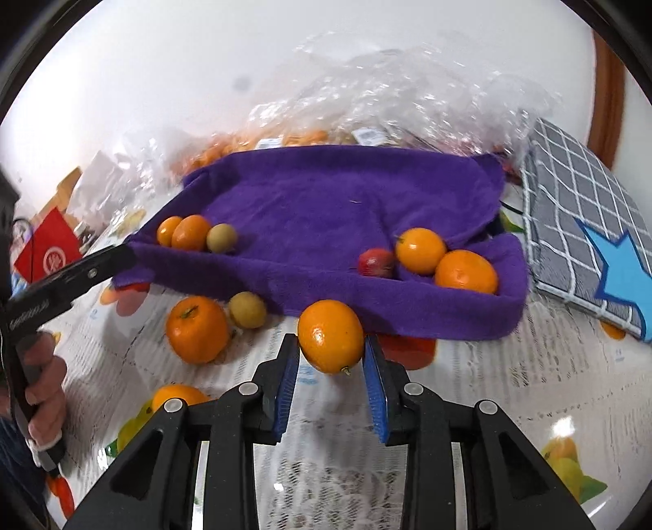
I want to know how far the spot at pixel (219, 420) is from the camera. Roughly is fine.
around 6 cm
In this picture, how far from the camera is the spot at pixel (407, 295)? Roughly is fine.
around 12 cm
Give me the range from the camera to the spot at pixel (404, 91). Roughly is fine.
around 28 cm
